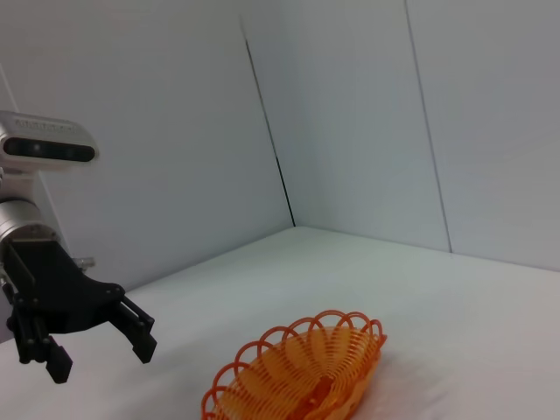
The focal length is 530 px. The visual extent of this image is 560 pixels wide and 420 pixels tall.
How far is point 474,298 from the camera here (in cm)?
54.4

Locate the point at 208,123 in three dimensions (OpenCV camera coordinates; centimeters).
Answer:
(-13.6, -15.4, 93.6)

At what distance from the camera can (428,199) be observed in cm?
68.2

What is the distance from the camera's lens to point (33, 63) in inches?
31.32

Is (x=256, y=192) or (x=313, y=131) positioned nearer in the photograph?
(x=313, y=131)

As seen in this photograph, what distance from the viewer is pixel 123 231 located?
87.6cm

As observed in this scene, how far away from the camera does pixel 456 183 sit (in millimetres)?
632

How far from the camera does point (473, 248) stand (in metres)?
0.643

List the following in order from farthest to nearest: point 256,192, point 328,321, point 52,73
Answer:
point 256,192 → point 52,73 → point 328,321

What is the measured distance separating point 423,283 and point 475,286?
61 mm

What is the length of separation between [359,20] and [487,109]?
22.1cm

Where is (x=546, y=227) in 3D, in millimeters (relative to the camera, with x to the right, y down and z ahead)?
(267, 16, 547)

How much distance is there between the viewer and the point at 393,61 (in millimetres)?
655

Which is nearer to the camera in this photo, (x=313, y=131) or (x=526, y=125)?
(x=526, y=125)

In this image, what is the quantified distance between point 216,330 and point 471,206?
33.4 centimetres

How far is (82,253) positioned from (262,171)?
347 millimetres

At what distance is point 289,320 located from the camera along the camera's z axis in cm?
60.5

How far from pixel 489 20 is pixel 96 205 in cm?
62.6

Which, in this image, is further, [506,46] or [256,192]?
[256,192]

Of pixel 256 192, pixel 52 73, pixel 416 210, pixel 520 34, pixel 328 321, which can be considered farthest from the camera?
pixel 256 192

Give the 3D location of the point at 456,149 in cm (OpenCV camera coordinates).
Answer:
(19.7, -7.1, 61.3)

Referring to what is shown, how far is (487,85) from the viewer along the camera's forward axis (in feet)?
1.800

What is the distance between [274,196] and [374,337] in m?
0.592
